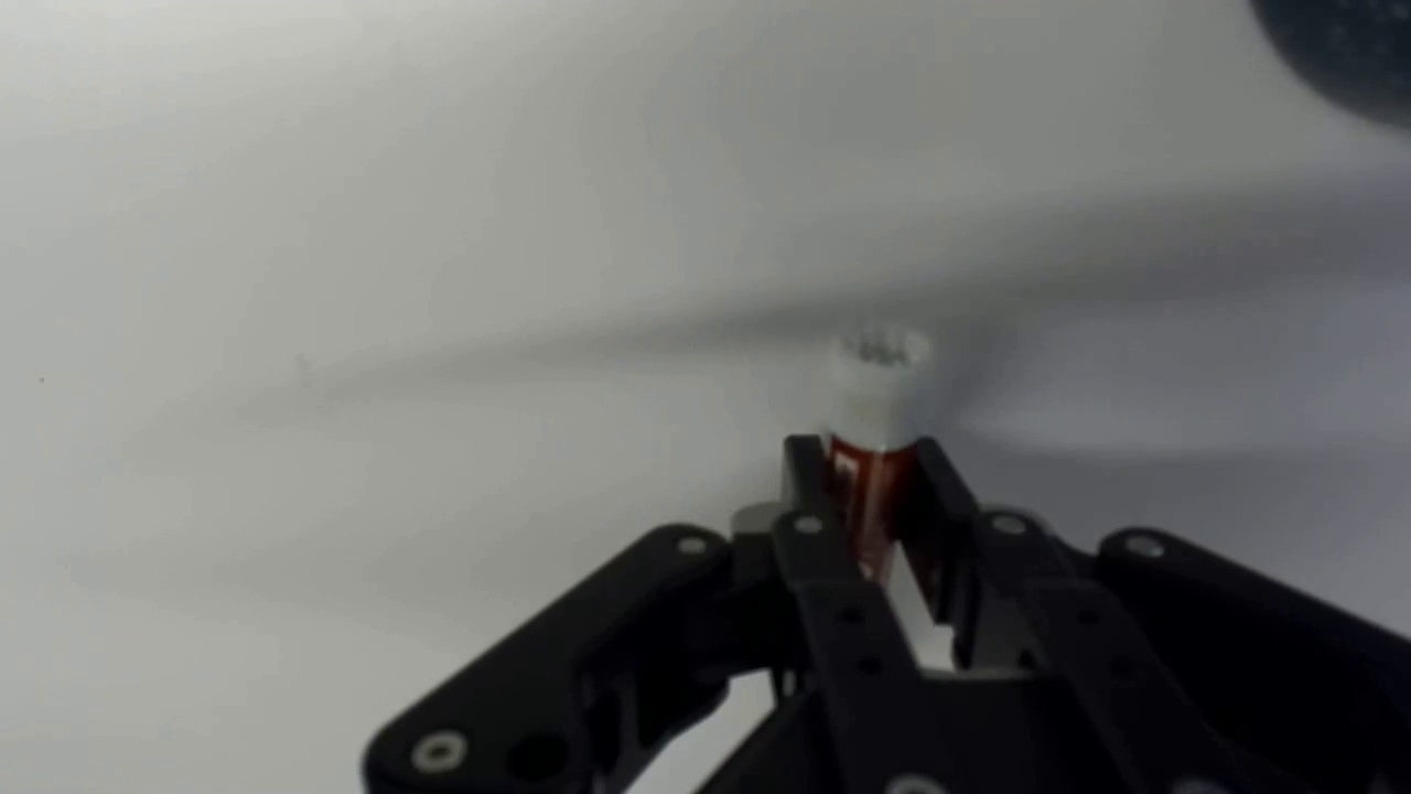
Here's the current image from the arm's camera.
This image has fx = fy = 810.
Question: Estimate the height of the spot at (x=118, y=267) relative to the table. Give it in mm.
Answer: 0 mm

